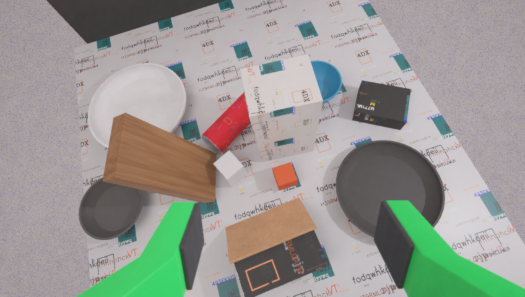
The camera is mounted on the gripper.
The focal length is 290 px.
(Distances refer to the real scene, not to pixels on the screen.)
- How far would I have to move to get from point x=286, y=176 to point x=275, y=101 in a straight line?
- 17 centimeters
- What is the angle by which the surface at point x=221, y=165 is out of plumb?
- 90 degrees
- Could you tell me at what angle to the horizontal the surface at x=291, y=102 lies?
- 0 degrees
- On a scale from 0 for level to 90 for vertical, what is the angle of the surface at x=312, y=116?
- 90 degrees
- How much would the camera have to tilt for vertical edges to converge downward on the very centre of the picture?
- 22 degrees
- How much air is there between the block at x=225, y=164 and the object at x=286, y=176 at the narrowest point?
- 5 centimeters
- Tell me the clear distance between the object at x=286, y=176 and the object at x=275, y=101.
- 2 centimeters
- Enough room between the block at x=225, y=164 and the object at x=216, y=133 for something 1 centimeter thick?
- Yes
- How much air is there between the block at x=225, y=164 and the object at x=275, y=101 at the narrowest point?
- 4 centimeters
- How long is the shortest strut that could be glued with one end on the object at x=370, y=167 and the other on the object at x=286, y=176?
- 7 centimeters
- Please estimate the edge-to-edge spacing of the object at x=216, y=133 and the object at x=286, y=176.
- 10 centimeters
